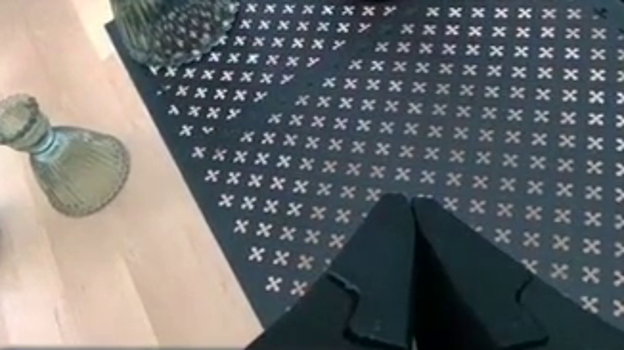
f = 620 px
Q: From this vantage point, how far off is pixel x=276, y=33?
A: Its depth is about 13.0 inches.
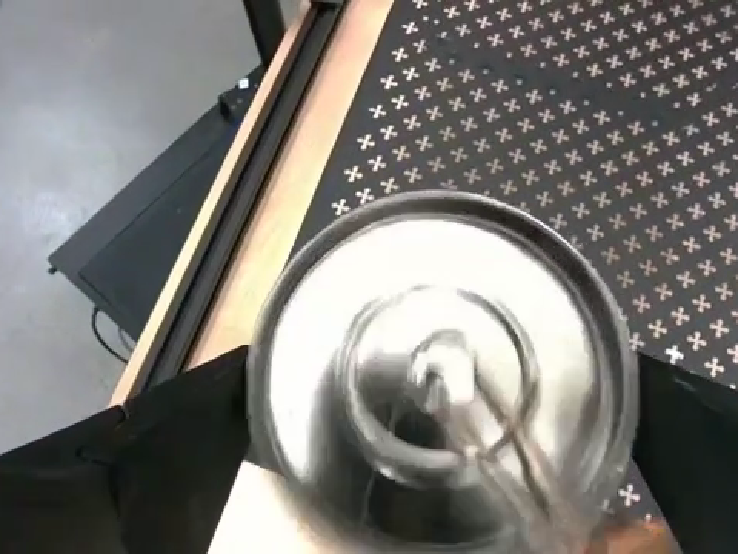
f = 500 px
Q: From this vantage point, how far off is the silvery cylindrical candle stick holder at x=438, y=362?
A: Its depth is about 3.9 inches.
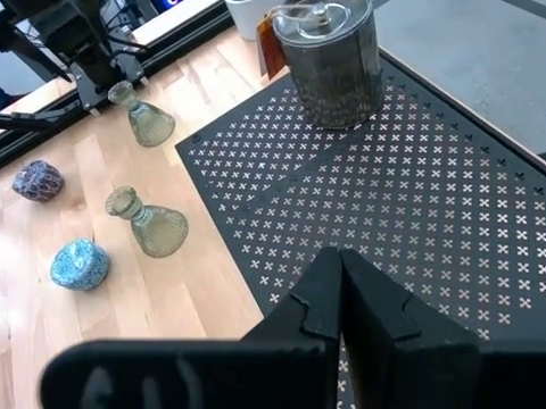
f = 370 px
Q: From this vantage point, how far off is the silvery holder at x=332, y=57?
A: Its depth is about 10.1 inches.
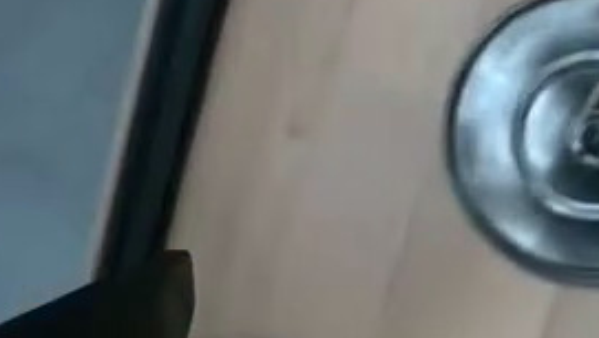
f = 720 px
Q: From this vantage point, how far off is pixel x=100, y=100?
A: Its depth is about 52.1 inches.
